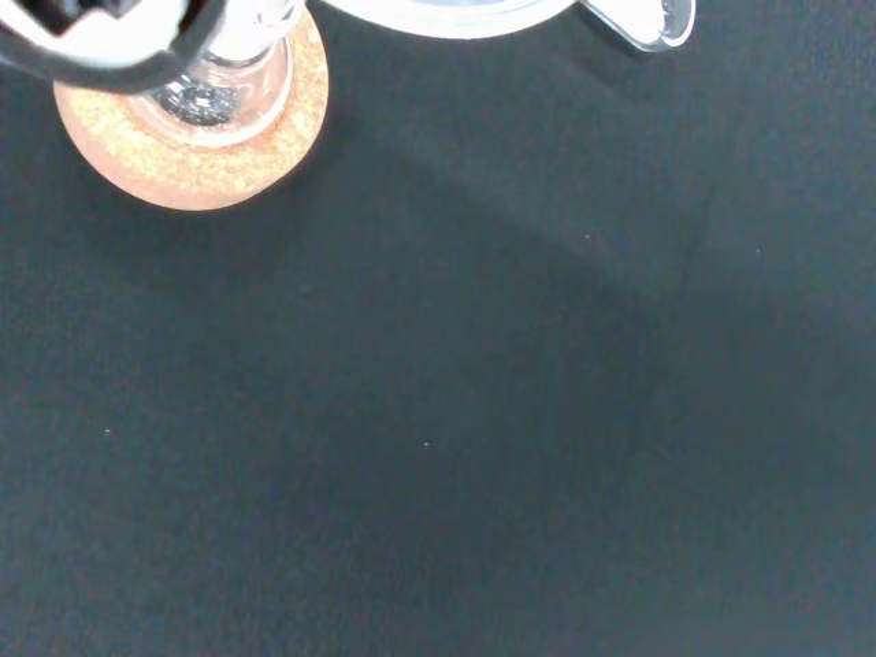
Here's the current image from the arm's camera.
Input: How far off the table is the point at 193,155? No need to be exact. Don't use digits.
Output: three centimetres
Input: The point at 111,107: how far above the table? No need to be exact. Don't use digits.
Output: three centimetres
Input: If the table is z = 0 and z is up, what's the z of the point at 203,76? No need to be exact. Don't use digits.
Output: five centimetres
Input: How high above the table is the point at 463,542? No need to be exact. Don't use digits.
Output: zero centimetres
